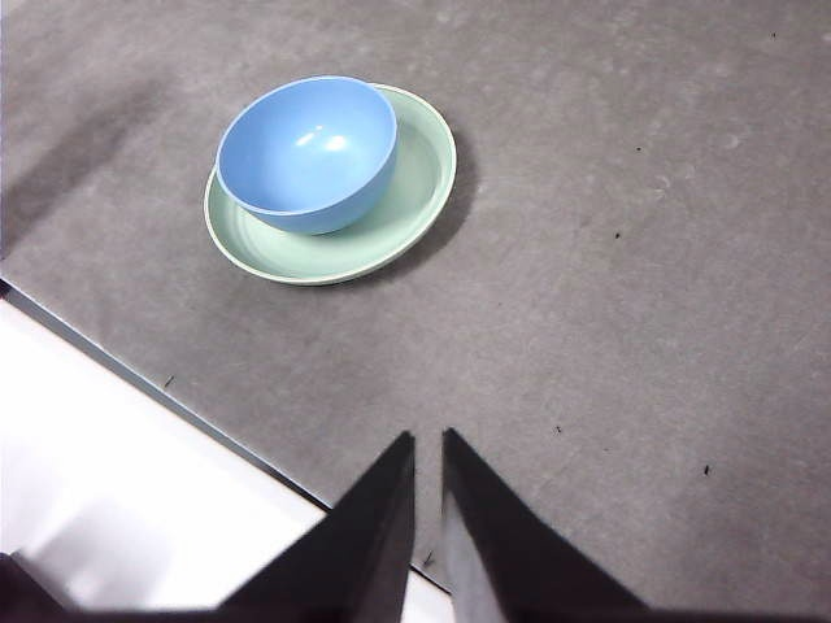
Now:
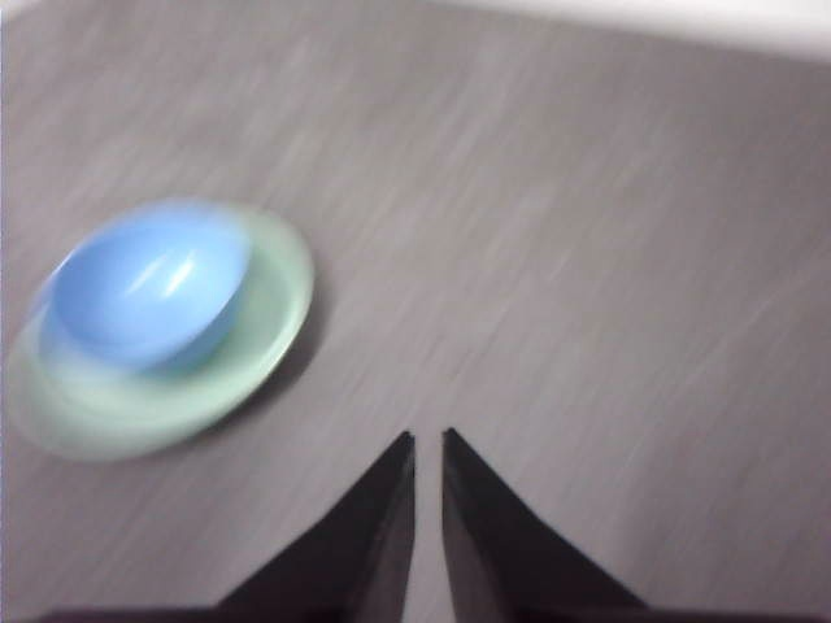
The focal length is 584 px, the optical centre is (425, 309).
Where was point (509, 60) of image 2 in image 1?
out of view
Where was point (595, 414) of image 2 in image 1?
[759, 305]
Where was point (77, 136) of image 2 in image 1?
[240, 2]
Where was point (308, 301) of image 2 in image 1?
[452, 176]
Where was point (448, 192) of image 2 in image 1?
[613, 57]
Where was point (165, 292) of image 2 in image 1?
[322, 157]
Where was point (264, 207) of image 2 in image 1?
[415, 73]
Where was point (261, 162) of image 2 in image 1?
[414, 26]
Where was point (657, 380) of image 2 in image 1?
out of view
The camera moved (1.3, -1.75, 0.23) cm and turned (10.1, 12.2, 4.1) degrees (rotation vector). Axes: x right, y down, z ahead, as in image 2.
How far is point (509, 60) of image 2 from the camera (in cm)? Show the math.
Same point in image 1: out of view, so can't triangulate
Estimated depth ≈ 69.0 cm
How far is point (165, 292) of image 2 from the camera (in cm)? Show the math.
Same point in image 1: (322, 157)
Lens distortion: small
Without the rotation = (322, 157) rotated by (-10.1, -12.2, -4.1) degrees = (184, 270)
Disparity in y = 270 - 292 = -22 px
Pixels from centre = 270 - 309 = -39 px
Depth = (focal length × move down - pixels from centre × move ahead) / disparity = (584 × (-1.75) - (-39) × 0.23) / (-22) = (-1022 - (-8.97)) / (-22) = -1013.03 / (-22) = 46.0 cm
